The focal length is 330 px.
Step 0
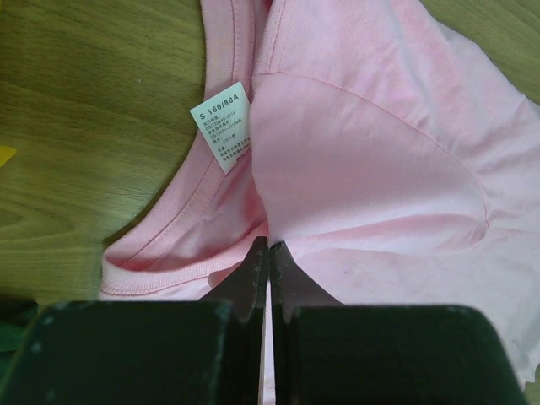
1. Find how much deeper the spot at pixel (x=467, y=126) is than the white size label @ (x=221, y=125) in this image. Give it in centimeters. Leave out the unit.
6.6
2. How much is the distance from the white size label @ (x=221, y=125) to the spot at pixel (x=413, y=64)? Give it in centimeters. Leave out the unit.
13.0
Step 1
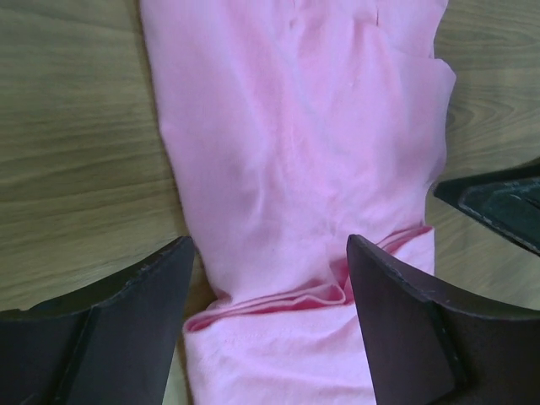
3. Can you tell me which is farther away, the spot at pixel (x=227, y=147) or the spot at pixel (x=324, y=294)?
spot at pixel (x=324, y=294)
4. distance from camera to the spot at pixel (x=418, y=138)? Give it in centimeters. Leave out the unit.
26.4
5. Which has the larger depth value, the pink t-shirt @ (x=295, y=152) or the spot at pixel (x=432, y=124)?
spot at pixel (x=432, y=124)
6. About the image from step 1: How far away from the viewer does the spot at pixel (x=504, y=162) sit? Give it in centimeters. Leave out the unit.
38.5
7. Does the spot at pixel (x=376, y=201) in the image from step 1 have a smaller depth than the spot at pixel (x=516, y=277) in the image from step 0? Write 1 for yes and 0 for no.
1
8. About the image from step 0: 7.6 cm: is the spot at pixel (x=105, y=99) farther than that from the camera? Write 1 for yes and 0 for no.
1
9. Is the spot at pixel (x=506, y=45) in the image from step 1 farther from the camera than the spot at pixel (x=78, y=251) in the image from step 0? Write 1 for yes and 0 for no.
1
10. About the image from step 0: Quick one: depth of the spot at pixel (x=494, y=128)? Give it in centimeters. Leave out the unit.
25.9
